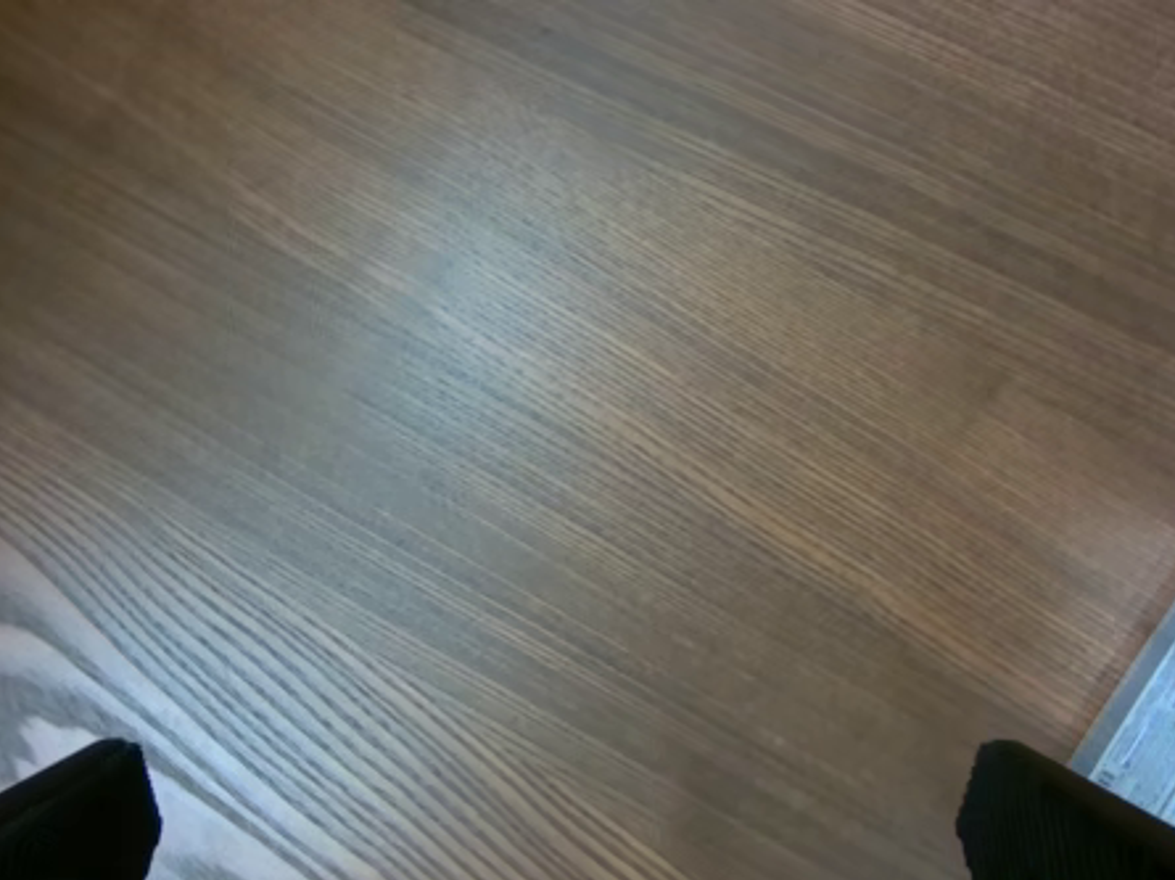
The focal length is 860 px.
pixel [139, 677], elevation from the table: 0.000 m.
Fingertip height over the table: 0.239 m.
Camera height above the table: 0.334 m.
